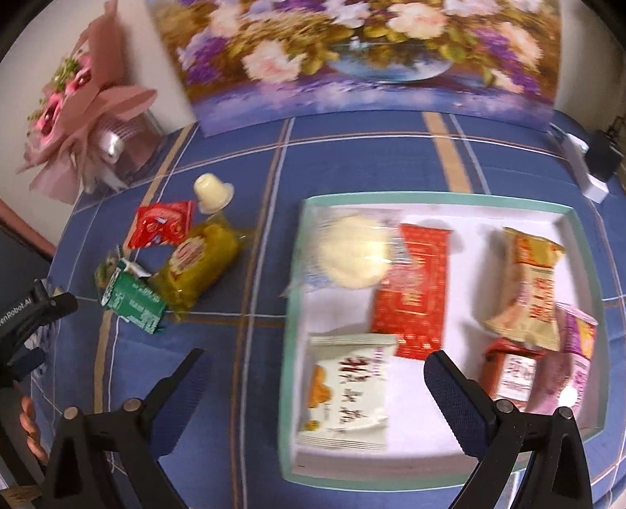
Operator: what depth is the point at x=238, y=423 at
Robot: 17.3 centimeters.
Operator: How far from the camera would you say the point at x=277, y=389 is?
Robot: 18.2 centimeters.
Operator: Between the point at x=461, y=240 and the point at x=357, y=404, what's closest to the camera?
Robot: The point at x=357, y=404.
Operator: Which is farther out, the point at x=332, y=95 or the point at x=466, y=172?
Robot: The point at x=332, y=95.
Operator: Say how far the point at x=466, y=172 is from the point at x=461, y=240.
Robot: 9.6 centimeters.
